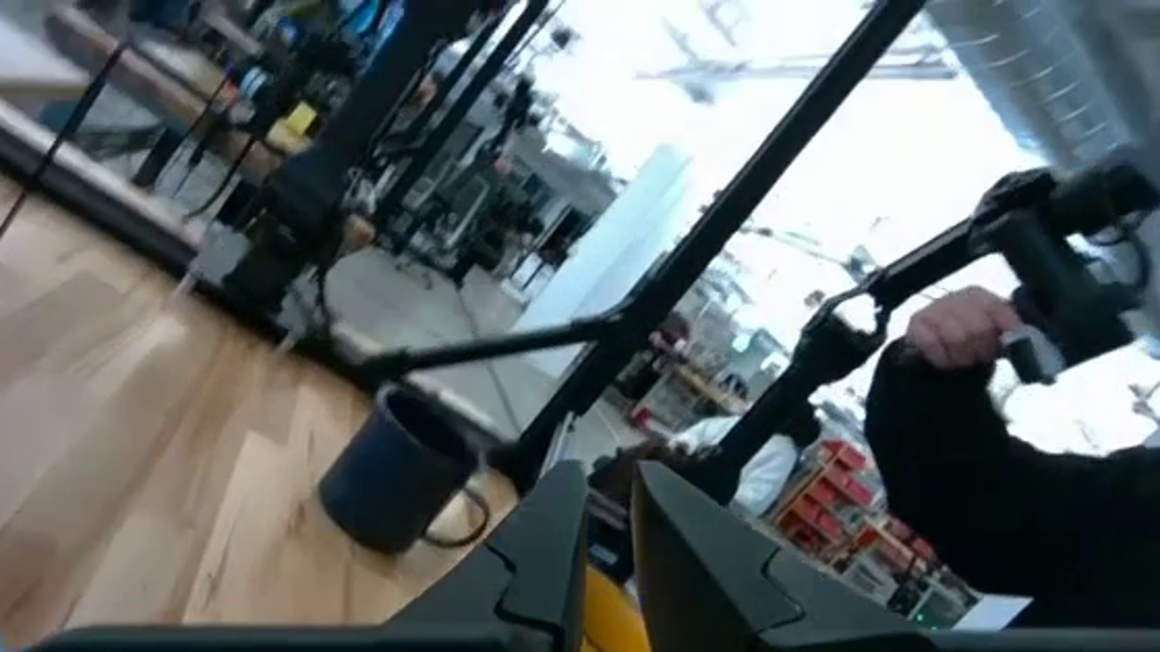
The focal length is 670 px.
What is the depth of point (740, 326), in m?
4.483
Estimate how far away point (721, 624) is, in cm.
6.6
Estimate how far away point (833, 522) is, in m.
4.784
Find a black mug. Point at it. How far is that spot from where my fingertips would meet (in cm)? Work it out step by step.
Where the fingertips would meet: at (619, 496), depth ≈ 11.0 cm
Black mug: at (409, 462), depth ≈ 47.7 cm
Ahead = object depth - fingertip depth = 47.7 - 11.0 = 36.7 cm
Right of the fingertips ≈ -11.5 cm
Down from the fingertips ≈ 4.0 cm
Distance = sqrt(ahead^2 + right^2 + down^2) = sqrt(36.7^2 + (-11.5)^2 + 4.0^2) = 38.7 cm
